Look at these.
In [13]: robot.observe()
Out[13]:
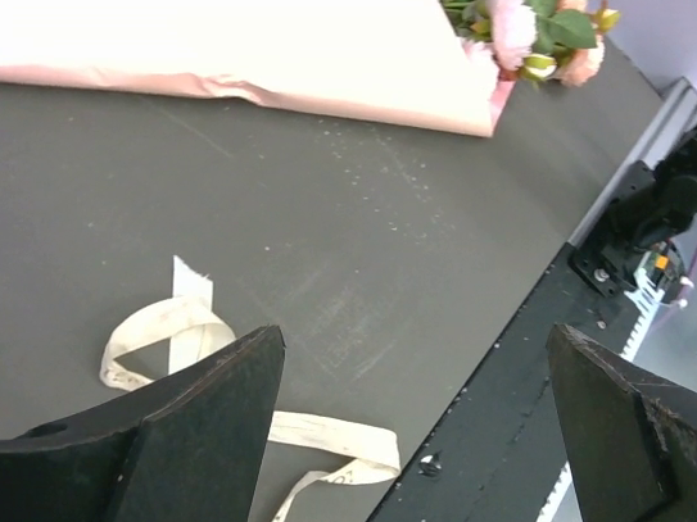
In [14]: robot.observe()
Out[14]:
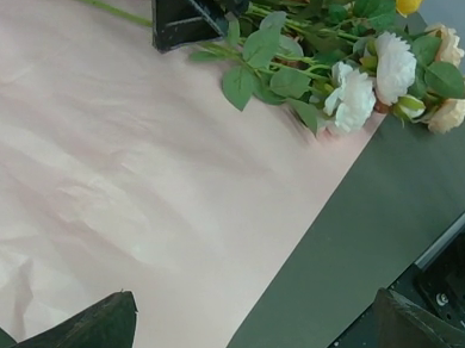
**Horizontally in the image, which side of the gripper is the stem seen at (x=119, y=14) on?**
Left.

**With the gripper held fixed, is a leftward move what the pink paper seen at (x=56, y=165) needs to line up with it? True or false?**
False.

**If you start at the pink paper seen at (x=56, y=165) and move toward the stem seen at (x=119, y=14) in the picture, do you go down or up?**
Up.

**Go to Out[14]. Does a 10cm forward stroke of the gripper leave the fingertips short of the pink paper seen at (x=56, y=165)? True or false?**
True.

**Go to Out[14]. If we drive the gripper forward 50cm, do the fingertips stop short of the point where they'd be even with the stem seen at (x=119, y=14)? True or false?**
False.

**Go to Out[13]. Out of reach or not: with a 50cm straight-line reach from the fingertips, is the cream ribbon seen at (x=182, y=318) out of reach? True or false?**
False.

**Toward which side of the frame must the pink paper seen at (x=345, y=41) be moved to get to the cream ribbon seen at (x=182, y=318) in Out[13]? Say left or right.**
Left.

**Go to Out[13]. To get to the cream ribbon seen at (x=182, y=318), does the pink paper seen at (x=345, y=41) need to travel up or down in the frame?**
Down.

